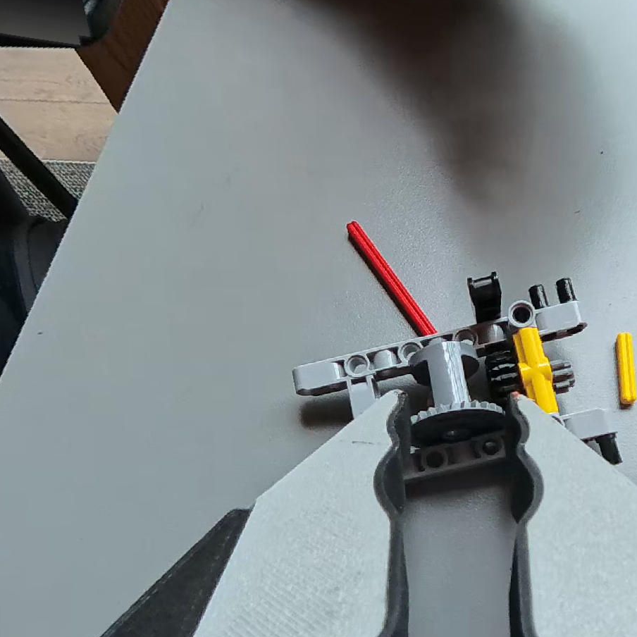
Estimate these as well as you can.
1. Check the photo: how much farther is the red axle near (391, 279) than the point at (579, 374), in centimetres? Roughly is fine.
About 3 centimeters
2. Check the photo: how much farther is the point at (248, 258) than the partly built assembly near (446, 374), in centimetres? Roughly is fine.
About 7 centimeters
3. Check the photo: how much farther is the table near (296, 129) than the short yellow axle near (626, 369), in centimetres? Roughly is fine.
About 10 centimeters
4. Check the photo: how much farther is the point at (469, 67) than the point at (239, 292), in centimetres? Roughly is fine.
About 4 centimeters
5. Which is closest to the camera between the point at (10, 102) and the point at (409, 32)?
The point at (409, 32)
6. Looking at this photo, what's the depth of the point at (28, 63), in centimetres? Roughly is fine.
About 167 centimeters
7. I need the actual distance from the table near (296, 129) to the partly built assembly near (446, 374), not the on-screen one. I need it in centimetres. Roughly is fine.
About 14 centimeters
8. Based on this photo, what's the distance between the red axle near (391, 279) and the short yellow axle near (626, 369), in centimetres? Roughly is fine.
About 8 centimeters
